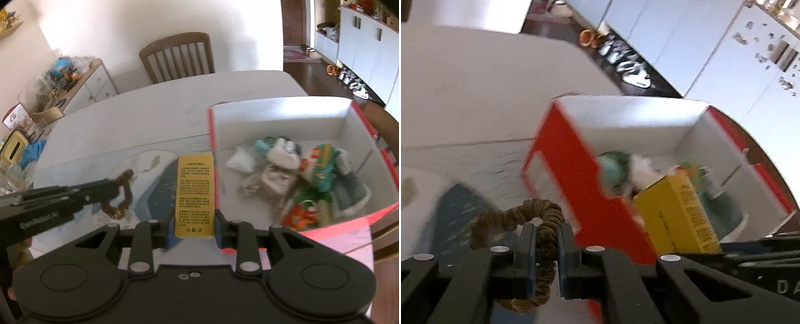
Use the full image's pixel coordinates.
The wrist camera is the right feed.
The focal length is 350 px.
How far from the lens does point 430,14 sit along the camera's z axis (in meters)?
1.112

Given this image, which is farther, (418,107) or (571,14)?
(571,14)

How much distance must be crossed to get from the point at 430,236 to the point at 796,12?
2.245 metres

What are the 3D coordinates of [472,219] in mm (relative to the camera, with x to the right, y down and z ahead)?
(-123, 57, 317)

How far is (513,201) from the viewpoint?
0.356 m

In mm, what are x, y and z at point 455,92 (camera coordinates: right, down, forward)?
(-194, -94, 432)

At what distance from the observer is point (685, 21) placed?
82.51 inches

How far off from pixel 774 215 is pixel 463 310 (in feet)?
1.481

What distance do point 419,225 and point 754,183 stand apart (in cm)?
41.4

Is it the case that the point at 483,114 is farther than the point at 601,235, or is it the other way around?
the point at 483,114

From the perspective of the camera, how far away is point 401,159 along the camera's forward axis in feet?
1.054

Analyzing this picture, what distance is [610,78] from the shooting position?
2.387 metres

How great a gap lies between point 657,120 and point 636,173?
11.8 cm

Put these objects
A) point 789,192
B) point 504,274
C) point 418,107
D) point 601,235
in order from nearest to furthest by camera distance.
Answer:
point 504,274, point 601,235, point 418,107, point 789,192

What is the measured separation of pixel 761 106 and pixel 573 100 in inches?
69.99

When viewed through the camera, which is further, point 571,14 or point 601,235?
point 571,14

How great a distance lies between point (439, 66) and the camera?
1.488 ft

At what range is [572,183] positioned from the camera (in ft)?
1.022

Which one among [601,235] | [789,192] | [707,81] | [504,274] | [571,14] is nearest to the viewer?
[504,274]

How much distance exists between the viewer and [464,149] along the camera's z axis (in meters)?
0.375

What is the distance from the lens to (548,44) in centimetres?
64.4

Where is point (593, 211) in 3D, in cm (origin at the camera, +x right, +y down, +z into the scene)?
(-0.5, 4.2, 29.1)

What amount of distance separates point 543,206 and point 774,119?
1935 millimetres
